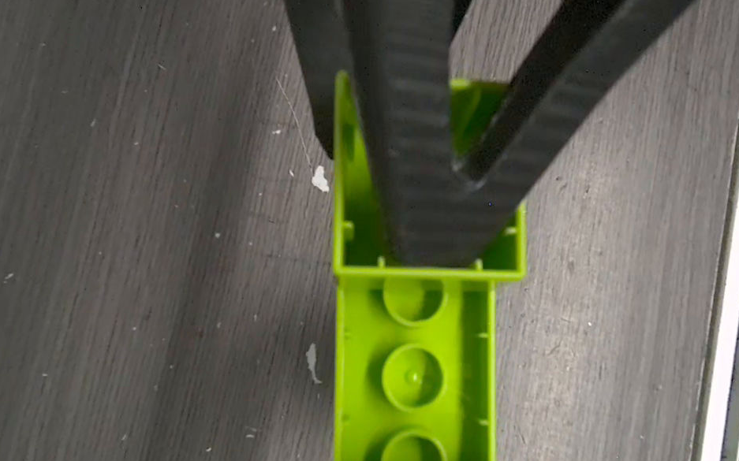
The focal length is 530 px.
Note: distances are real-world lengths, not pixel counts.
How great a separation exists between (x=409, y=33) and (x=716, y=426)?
24.4 centimetres

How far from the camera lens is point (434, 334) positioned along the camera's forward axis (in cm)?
9.4

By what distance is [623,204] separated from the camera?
245 millimetres

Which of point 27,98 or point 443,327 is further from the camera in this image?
point 27,98

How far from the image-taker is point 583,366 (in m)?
0.227

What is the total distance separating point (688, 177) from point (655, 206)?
2.3cm

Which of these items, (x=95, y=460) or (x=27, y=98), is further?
(x=27, y=98)

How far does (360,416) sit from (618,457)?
0.594 ft

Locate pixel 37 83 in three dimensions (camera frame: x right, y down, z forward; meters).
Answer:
(-0.139, -0.056, 0.244)

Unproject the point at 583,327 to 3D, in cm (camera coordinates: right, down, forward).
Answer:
(9.8, 4.2, 23.1)

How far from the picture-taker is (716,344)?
0.761 ft

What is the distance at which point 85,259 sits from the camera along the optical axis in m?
0.229

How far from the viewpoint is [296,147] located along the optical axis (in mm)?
243

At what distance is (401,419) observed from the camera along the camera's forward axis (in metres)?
0.093

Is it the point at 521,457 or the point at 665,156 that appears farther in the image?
the point at 665,156

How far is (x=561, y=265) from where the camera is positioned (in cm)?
23.7

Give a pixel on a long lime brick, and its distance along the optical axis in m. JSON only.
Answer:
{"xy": [412, 376], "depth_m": 0.093}

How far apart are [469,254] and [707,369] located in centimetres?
20.8
